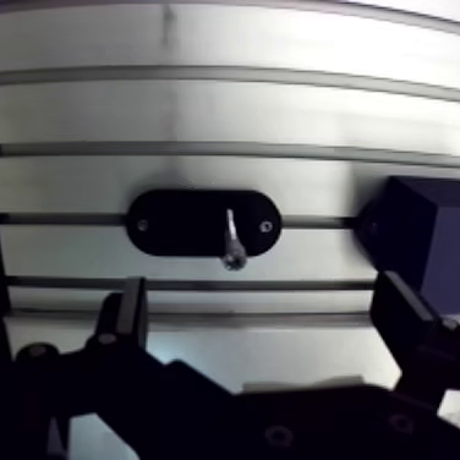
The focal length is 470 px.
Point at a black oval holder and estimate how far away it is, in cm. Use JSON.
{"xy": [196, 223], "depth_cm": 30.5}
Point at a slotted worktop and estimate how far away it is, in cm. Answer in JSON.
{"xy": [275, 109], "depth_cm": 29.3}
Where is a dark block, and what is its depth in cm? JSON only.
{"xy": [441, 239], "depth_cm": 25.0}
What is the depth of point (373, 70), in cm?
28.1
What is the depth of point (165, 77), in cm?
29.1
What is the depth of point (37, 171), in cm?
31.0
